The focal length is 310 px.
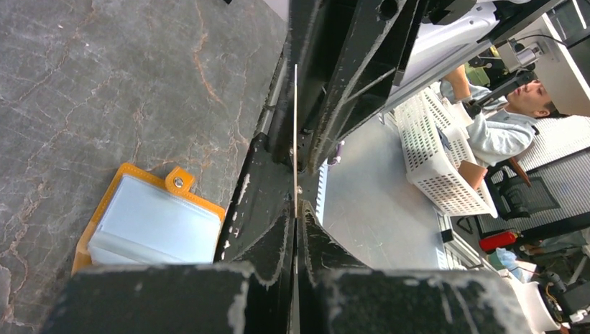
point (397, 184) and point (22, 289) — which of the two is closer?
point (22, 289)

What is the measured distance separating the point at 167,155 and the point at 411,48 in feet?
0.778

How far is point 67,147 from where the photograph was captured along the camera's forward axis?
0.246 m

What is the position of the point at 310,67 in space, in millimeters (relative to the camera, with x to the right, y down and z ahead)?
(8, -48, 149)

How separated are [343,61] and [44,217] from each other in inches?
8.86

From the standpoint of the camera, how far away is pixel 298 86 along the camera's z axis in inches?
5.83

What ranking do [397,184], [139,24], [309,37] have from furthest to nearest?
[397,184] → [139,24] → [309,37]

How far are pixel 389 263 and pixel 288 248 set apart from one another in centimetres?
45.5

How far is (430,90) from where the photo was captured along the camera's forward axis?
871 millimetres

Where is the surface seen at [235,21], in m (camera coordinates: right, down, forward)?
(-0.098, -0.238, 0.509)

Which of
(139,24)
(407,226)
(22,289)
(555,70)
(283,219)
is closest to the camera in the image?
(283,219)

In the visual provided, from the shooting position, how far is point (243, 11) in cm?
54.4

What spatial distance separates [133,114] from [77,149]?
0.065 m

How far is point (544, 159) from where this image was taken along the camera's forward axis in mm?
3348

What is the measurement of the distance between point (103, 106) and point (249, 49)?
10.79 inches

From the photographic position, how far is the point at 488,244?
11.821 ft

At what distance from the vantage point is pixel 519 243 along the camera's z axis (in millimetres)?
3556

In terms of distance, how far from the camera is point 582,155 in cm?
314.7

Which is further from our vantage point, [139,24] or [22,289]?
[139,24]

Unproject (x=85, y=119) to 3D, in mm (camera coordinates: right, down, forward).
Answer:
(-178, -40, 266)

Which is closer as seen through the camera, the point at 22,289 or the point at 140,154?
the point at 22,289

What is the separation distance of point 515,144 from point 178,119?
1634 millimetres

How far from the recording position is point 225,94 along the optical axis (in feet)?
1.338
